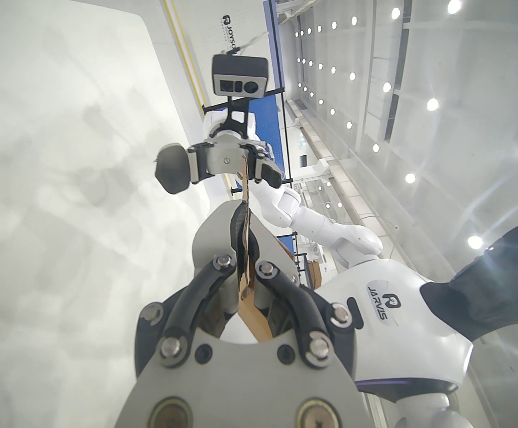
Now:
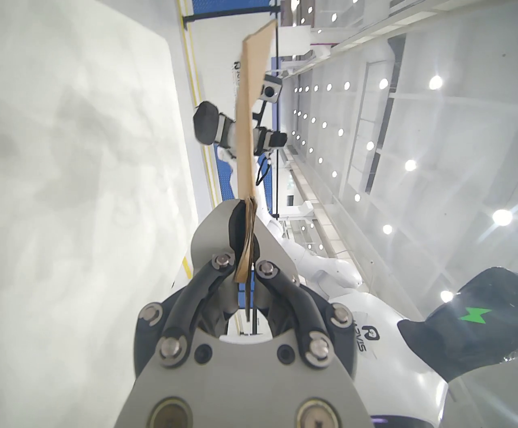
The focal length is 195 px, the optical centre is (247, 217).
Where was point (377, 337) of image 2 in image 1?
[398, 304]
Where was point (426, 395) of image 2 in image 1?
[450, 356]
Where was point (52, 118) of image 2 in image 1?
[39, 147]
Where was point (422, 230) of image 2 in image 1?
[448, 175]
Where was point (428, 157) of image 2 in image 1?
[452, 92]
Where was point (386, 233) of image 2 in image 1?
[409, 182]
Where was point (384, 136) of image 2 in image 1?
[401, 75]
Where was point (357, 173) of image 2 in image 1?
[375, 120]
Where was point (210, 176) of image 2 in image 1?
hidden
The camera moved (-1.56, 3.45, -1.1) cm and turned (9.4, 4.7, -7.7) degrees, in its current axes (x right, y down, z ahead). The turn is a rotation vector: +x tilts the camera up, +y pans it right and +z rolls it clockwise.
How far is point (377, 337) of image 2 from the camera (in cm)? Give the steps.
Match in image 1: (398, 304)
Lens distortion: too large to triangulate
Estimated depth ≈ 37.9 cm
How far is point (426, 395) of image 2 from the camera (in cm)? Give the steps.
Match in image 1: (450, 356)
Lens distortion: too large to triangulate
Estimated depth ≈ 31.9 cm
